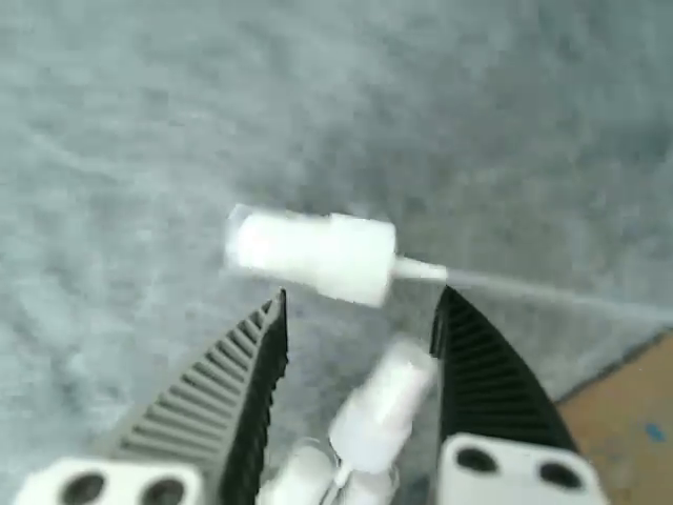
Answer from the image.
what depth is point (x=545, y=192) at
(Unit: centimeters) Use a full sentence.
In this image, the depth of point (x=545, y=192) is roughly 12.5 cm.

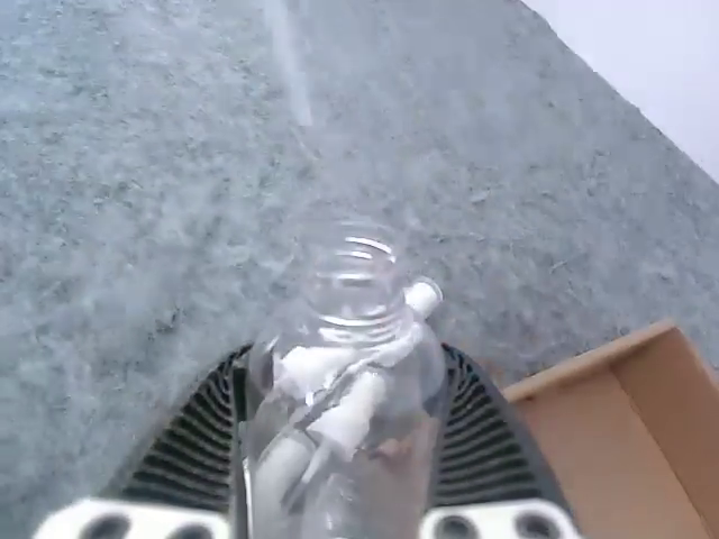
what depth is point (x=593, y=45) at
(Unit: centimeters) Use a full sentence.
In this image, the depth of point (x=593, y=45) is roughly 46.4 cm.

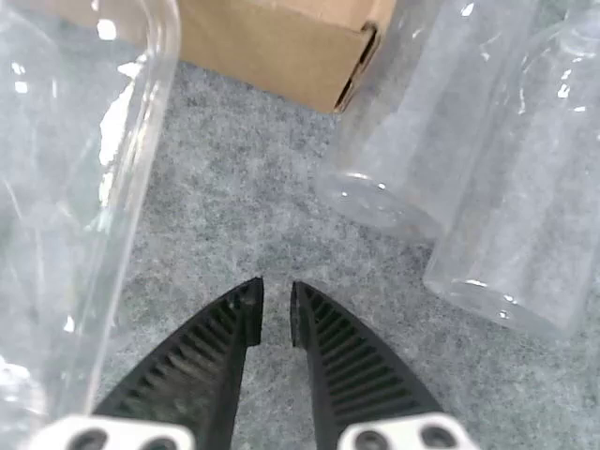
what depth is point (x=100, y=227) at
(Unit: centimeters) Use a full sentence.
In this image, the depth of point (x=100, y=227) is roughly 13.9 cm.

